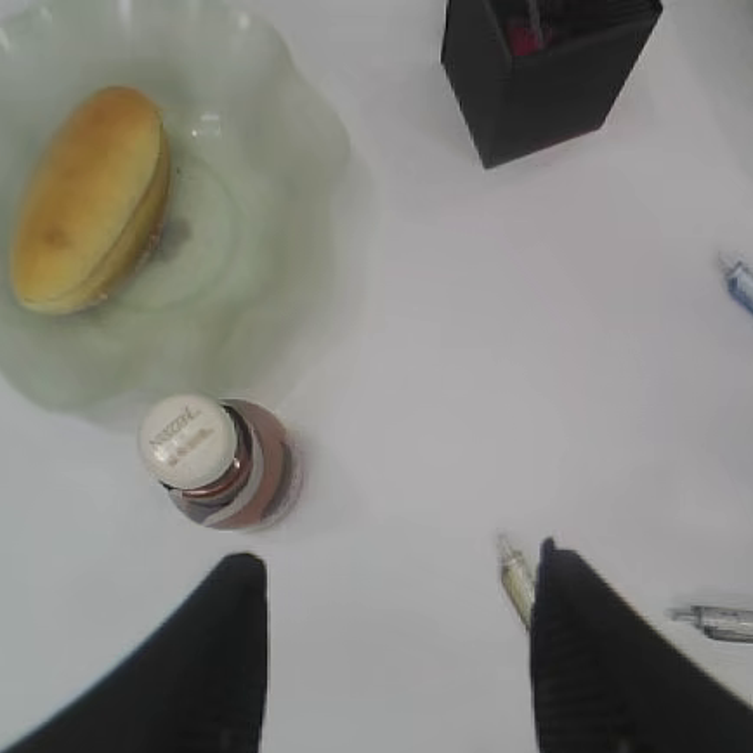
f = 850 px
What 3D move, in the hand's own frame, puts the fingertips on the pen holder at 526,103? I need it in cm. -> 6.4 to the right, 5.2 up, 34.0 forward
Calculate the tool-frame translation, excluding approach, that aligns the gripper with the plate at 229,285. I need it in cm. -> 9.0 to the left, 4.2 down
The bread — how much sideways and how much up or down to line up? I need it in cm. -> 14.1 to the left, 1.4 up
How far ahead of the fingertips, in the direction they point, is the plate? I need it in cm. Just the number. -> 35.2
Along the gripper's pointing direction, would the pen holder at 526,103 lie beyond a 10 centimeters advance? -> yes
